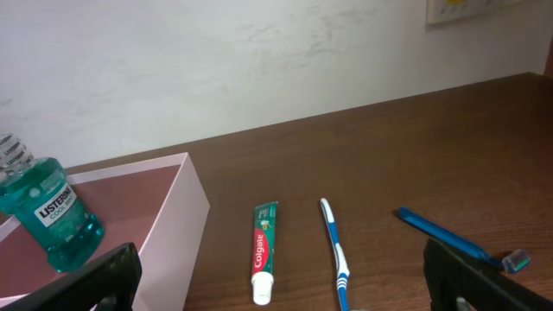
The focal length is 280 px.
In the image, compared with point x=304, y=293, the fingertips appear higher.
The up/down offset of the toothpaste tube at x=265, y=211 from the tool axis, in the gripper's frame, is 144 mm down.
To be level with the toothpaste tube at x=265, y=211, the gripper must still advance 225 mm.
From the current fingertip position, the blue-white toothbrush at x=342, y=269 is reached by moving 64 mm right, 136 mm down and 123 mm forward.
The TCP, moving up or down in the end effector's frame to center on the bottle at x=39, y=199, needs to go 102 mm down.
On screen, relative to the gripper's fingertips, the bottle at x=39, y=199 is higher.
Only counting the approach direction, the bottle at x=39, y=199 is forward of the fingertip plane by 187 mm.
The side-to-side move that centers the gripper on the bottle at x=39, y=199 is 263 mm left.
